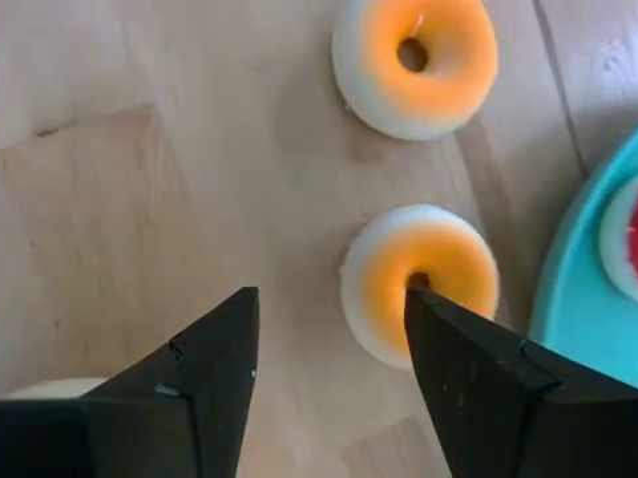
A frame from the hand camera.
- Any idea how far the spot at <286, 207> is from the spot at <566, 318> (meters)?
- approx 0.108 m
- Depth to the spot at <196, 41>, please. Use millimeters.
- 118 mm.
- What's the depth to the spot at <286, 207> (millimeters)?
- 128 mm.
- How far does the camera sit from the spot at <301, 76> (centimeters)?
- Around 12.7 cm.
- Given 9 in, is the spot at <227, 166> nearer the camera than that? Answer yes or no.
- yes
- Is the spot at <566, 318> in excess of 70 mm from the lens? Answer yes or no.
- yes
